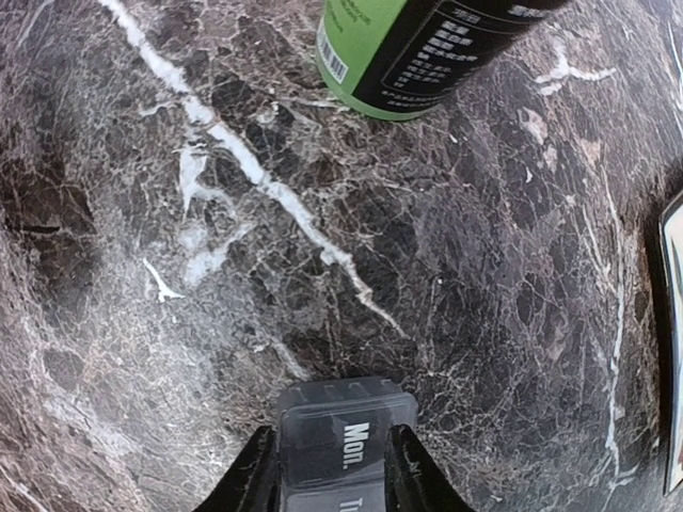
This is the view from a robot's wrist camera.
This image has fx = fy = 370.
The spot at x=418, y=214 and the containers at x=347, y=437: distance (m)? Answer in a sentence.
The spot at x=418, y=214 and the containers at x=347, y=437 sit about 0.073 metres from each other.
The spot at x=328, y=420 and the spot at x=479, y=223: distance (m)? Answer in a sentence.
The spot at x=328, y=420 and the spot at x=479, y=223 sit about 0.084 metres from each other.
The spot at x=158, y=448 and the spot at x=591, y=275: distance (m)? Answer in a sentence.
The spot at x=158, y=448 and the spot at x=591, y=275 sit about 0.187 metres from each other.
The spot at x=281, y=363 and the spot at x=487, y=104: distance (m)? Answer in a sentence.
The spot at x=281, y=363 and the spot at x=487, y=104 sit about 0.119 metres from each other.
